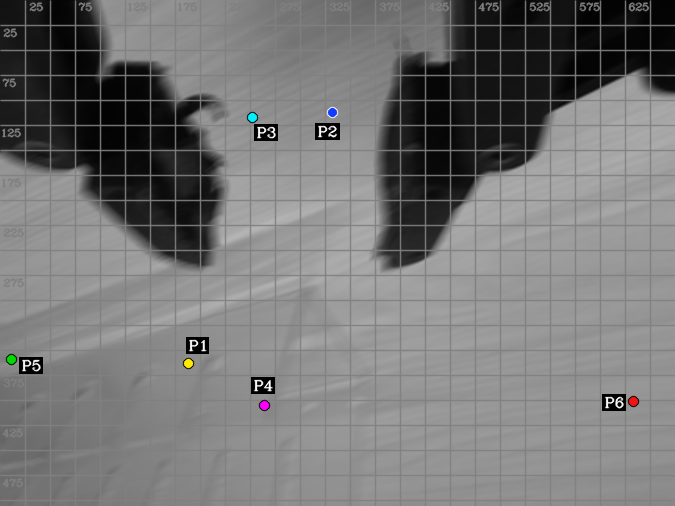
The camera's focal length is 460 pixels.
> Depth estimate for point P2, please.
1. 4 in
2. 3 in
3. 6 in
3.
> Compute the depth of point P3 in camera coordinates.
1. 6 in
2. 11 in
1.
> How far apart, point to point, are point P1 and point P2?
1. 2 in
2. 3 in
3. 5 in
3.
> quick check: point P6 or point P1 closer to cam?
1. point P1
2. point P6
1.
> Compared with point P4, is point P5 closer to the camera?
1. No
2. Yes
1.
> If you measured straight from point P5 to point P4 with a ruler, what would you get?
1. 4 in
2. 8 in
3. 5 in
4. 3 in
2.
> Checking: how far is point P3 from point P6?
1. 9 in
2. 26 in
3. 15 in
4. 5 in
1.
